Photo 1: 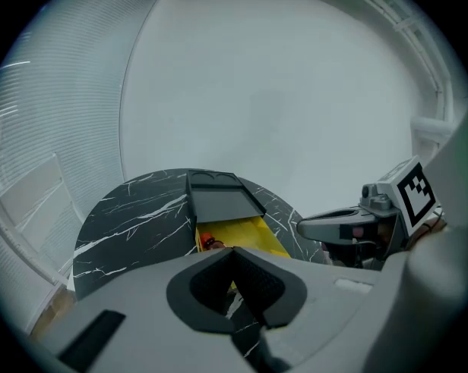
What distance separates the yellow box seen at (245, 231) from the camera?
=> roughly 331mm
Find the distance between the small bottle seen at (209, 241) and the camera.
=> roughly 229mm
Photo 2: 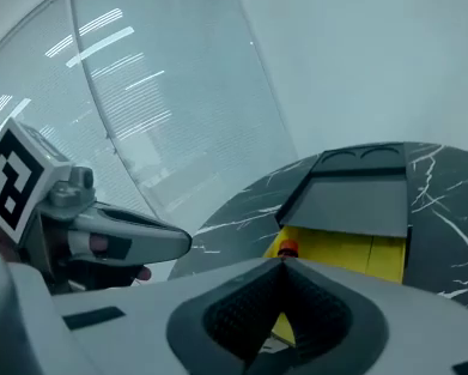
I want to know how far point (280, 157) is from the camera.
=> roughly 1280mm
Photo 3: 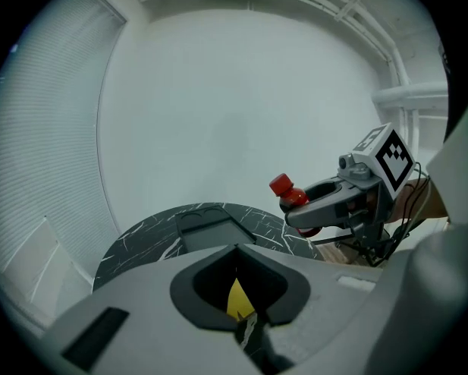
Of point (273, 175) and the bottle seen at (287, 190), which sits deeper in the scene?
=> point (273, 175)
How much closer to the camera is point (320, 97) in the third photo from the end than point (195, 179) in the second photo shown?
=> 569mm
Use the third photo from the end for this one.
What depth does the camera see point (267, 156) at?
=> roughly 829mm
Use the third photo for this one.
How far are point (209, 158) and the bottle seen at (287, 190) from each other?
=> roughly 768mm
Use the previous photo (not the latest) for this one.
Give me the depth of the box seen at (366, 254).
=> roughly 208mm
